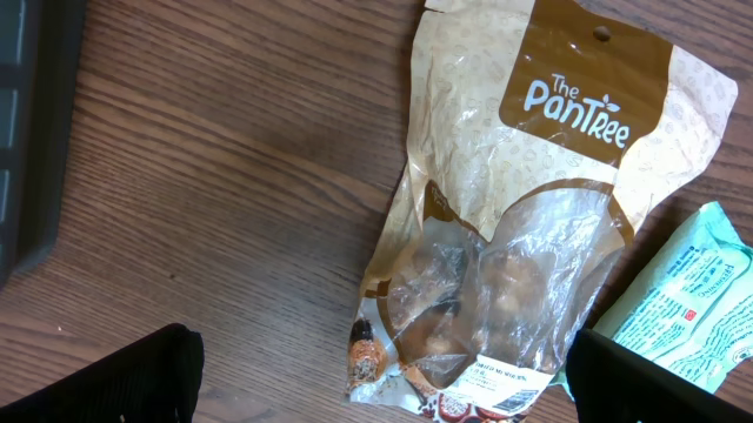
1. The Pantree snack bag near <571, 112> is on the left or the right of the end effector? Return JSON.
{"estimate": "right"}
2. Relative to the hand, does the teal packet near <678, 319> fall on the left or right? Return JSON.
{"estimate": "right"}
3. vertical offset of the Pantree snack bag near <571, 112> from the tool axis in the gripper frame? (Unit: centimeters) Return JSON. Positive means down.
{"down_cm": -4.0}
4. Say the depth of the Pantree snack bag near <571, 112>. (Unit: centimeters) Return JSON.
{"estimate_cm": 15.7}
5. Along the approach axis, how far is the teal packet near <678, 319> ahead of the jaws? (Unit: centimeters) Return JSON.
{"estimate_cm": 7.4}
